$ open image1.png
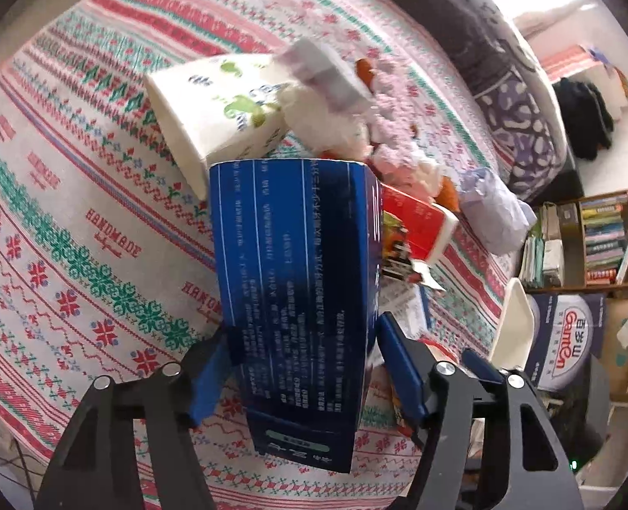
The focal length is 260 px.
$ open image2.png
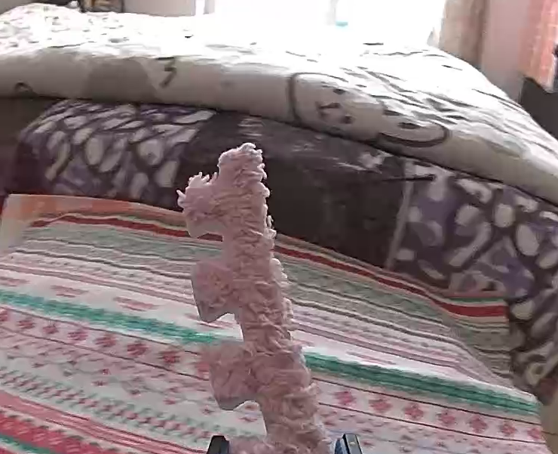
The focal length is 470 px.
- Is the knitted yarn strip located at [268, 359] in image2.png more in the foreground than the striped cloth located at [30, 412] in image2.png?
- Yes
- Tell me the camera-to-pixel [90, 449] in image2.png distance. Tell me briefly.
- 275 millimeters or so.
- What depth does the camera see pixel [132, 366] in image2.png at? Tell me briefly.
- 339 millimeters or so.
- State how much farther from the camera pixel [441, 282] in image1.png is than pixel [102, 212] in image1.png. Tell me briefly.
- Estimated 113 millimeters.
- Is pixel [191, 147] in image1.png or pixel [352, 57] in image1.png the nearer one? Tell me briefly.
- Pixel [191, 147] in image1.png is closest.
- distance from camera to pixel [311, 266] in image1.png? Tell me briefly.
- 83 millimeters, roughly.
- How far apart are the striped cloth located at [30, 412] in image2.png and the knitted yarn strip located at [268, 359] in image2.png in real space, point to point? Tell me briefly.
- Straight line: 269 millimeters.
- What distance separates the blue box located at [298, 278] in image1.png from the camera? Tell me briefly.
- Around 85 millimeters.
